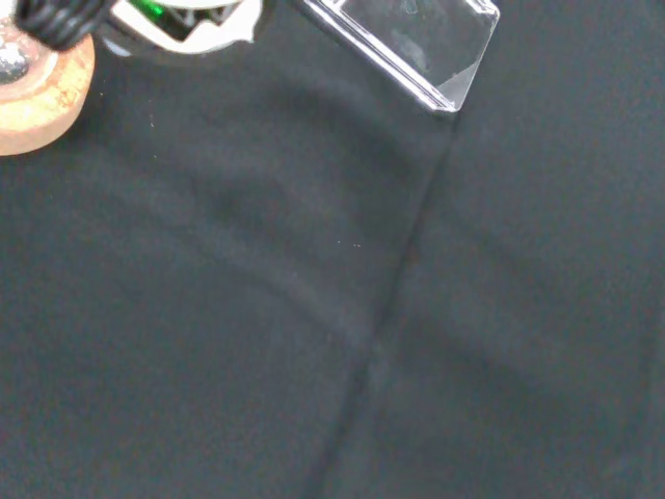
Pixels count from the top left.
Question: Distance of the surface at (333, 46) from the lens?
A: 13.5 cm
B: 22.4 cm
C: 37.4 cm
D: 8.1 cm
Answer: C

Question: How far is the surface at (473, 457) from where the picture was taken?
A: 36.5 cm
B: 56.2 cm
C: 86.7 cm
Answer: A

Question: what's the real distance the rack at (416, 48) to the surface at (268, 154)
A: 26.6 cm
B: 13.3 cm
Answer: B

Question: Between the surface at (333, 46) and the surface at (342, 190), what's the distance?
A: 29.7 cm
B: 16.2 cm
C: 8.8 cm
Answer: C

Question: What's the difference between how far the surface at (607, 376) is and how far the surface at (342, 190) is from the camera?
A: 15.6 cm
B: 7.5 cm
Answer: B

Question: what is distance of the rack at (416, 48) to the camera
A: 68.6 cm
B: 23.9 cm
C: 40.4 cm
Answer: C

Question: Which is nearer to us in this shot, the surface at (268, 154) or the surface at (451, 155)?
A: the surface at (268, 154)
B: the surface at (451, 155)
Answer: A

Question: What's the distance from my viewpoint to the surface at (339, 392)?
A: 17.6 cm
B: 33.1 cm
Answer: B

